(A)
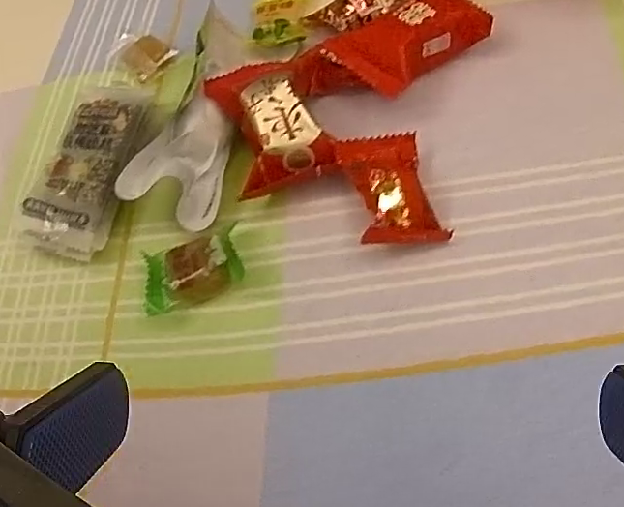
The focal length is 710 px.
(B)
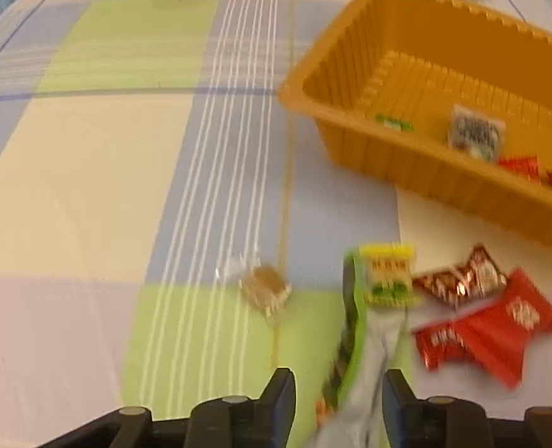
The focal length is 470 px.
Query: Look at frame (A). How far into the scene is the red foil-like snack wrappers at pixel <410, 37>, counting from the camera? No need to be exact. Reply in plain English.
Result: 0.29 m, roughly.
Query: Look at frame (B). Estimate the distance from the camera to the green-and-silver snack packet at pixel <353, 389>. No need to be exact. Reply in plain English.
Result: That's 0.20 m.
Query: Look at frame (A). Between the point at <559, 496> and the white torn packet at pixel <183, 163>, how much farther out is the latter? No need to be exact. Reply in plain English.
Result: 0.07 m, approximately.
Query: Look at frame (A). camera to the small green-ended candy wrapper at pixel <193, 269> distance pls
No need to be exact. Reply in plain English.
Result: Roughly 0.27 m from the viewpoint.
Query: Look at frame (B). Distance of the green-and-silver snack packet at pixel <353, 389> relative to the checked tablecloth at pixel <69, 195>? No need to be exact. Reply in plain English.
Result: That's roughly 0.22 m.
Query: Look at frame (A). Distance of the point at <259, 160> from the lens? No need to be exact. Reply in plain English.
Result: I'd say 0.28 m.
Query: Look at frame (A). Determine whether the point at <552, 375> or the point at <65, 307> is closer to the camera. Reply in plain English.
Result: The point at <552, 375>, it seems.
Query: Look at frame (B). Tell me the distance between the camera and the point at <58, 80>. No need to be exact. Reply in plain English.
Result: 0.38 m, roughly.
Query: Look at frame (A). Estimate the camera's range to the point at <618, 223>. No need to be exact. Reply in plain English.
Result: The camera is 0.25 m from the point at <618, 223>.
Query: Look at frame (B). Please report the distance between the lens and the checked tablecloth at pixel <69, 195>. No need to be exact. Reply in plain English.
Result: I'd estimate 0.30 m.
